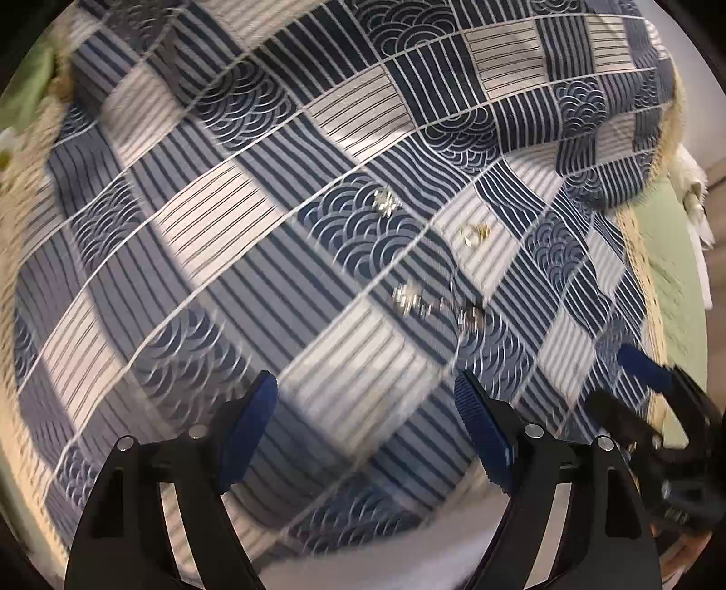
- the depth at the spot at pixel [252, 423]?
(A) 38 millimetres
(B) 183 millimetres
(C) 17 millimetres
(D) 84 millimetres
- (D) 84 millimetres
- Less than 130 millimetres between the lens and the spot at pixel [216, 444]?
(A) No
(B) Yes
- (B) Yes
- I'm trying to figure out if the spot at pixel [554, 421] or the spot at pixel [426, 498] is closer to the camera. Which?
(A) the spot at pixel [554, 421]
(B) the spot at pixel [426, 498]
- (B) the spot at pixel [426, 498]
- Is the spot at pixel [532, 157] more than 400 millimetres from where the picture was taken?
(A) Yes
(B) No
- (B) No
- Distance between the spot at pixel [532, 157] and the spot at pixel [426, 498] please
(A) 200 millimetres
(B) 115 millimetres
(C) 346 millimetres
(D) 67 millimetres
- (C) 346 millimetres
- From the camera's point of view, is the spot at pixel [390, 473] more than 80 millimetres away?
(A) Yes
(B) No
- (A) Yes
- From this vantage point, how far off is the spot at pixel [453, 473]?
(A) 335 millimetres
(B) 1479 millimetres
(C) 704 millimetres
(D) 160 millimetres
- (D) 160 millimetres
- In three-dimensional space, how far apart are the spot at pixel [216, 444] and the spot at pixel [453, 473]?
(A) 1062 millimetres
(B) 163 millimetres
(C) 568 millimetres
(D) 304 millimetres
- (B) 163 millimetres
